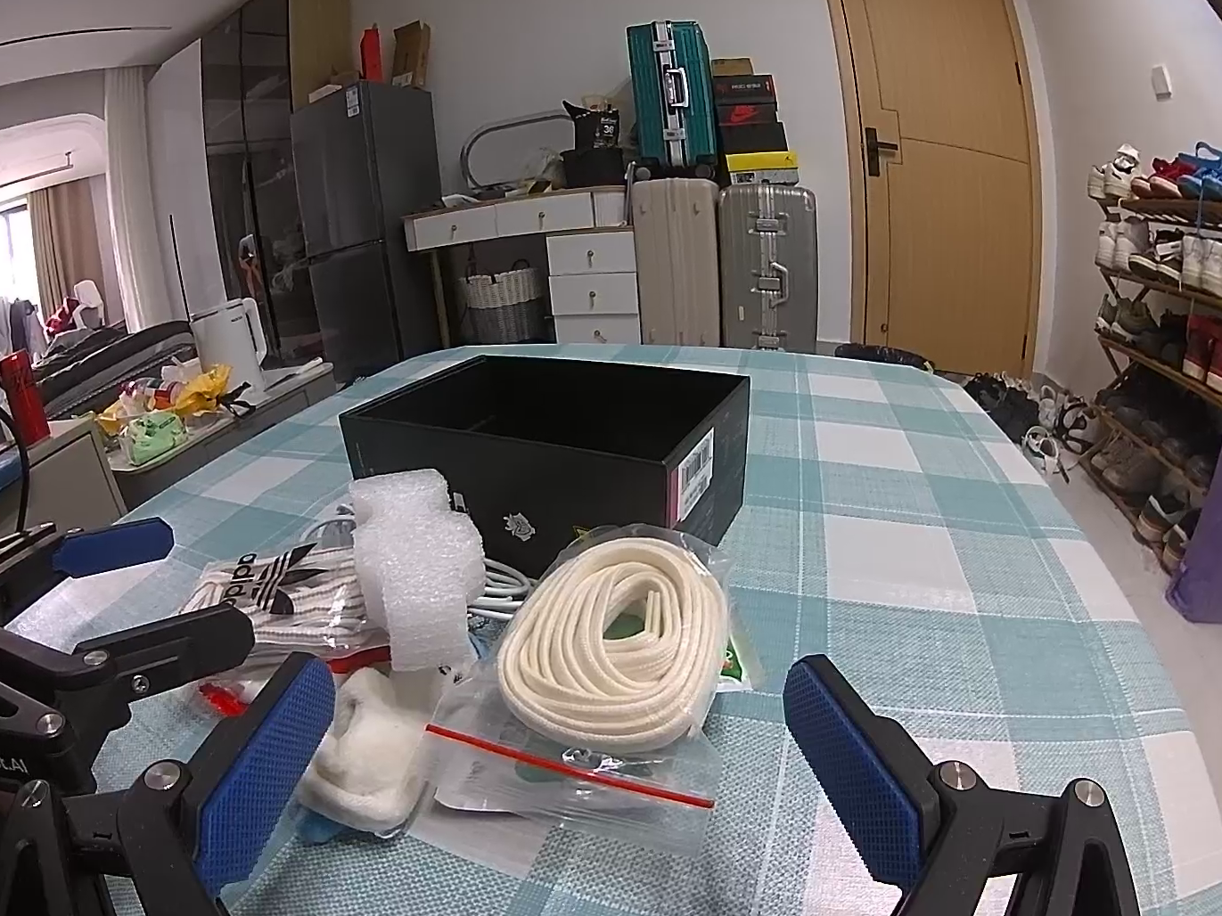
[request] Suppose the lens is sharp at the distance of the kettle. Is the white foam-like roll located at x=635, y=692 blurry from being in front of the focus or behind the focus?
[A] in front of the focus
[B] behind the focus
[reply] A
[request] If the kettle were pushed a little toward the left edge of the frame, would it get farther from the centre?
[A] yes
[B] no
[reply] A
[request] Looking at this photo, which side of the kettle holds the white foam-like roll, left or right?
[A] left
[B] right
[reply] B
